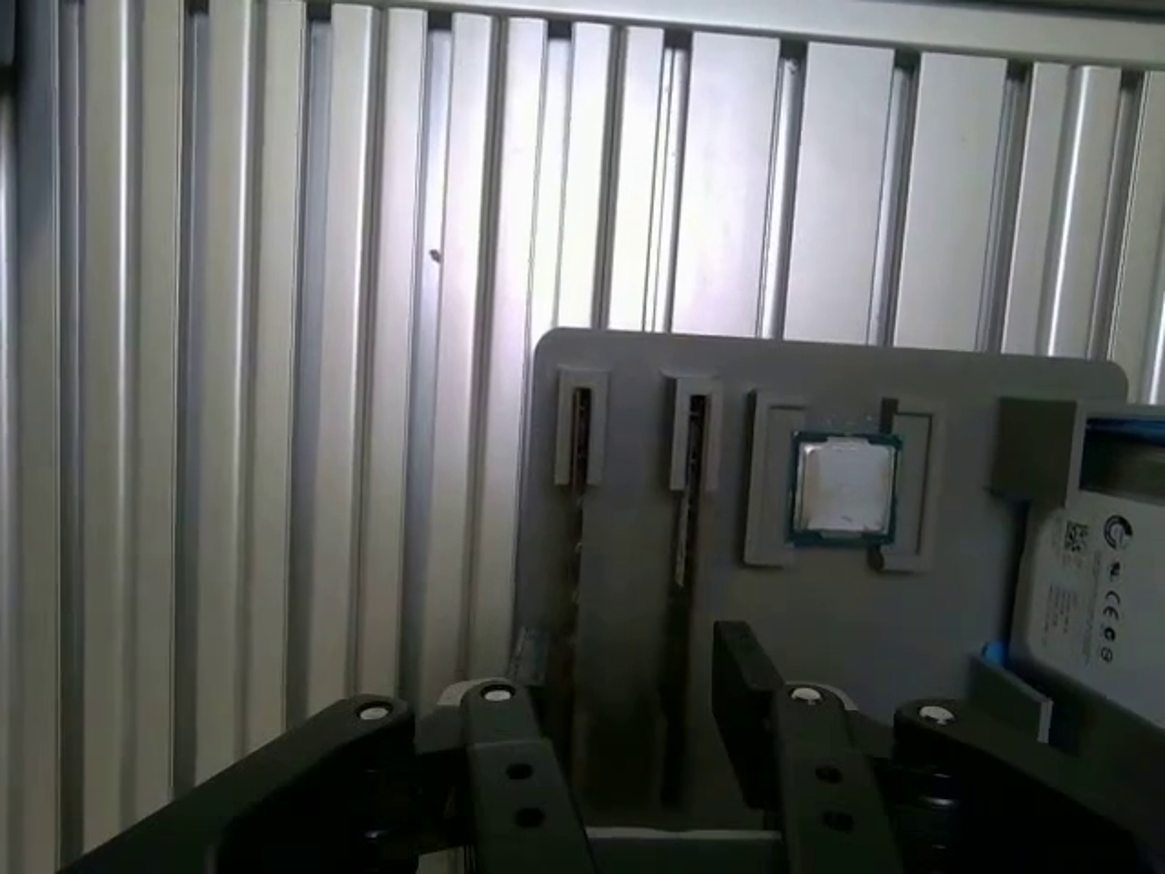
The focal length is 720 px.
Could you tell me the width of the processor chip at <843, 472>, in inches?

Best guess: 1.3 inches.

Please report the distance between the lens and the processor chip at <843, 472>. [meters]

Around 0.234 meters.

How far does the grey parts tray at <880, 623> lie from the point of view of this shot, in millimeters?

About 251 millimeters from the camera.

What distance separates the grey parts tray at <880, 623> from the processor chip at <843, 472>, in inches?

Around 2.3 inches, point to point.

